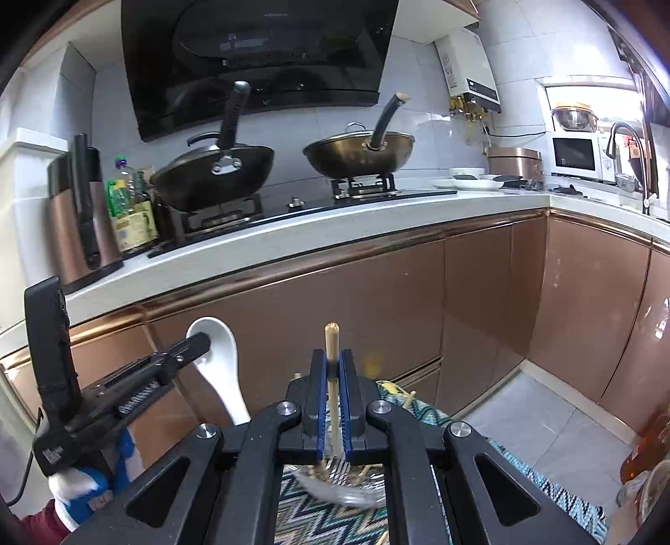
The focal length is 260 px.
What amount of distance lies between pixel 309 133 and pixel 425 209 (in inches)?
25.24

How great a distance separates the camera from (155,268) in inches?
11.81

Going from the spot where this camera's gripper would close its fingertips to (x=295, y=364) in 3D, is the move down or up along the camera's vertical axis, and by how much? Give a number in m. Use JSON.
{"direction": "down", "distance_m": 0.091}

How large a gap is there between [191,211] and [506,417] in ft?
4.179

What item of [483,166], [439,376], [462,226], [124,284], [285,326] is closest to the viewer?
[124,284]

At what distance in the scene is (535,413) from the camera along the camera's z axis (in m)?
0.721

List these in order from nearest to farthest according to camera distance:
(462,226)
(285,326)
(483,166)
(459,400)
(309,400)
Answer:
(309,400) < (285,326) < (462,226) < (459,400) < (483,166)

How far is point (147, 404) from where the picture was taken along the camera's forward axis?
0.358 feet

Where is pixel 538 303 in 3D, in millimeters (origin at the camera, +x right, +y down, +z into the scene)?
(823, 44, 781)

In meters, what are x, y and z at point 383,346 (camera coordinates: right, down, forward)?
(0.106, 0.110, 0.506)

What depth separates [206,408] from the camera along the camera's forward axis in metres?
0.402

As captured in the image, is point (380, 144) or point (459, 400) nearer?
point (380, 144)

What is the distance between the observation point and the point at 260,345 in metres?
0.404

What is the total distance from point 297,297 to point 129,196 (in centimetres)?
55.8

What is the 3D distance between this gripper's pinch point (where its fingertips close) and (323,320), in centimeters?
30.4

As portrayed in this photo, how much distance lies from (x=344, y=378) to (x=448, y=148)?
1347 mm

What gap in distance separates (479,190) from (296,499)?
0.856 metres

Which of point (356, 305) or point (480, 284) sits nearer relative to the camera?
point (356, 305)

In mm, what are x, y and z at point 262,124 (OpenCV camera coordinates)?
(-245, -597, 754)

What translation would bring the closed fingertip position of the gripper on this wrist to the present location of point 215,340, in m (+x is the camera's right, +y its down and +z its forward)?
(-0.102, 0.006, 0.078)

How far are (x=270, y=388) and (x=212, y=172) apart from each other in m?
0.430

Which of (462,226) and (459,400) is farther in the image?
(459,400)

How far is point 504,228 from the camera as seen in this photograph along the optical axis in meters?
0.552

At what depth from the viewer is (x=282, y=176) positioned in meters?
0.852

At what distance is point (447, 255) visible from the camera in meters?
0.496

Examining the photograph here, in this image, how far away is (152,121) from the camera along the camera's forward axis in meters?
0.544

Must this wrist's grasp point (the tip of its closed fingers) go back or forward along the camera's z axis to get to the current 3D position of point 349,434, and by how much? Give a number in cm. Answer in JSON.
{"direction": "back", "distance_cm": 5.7}
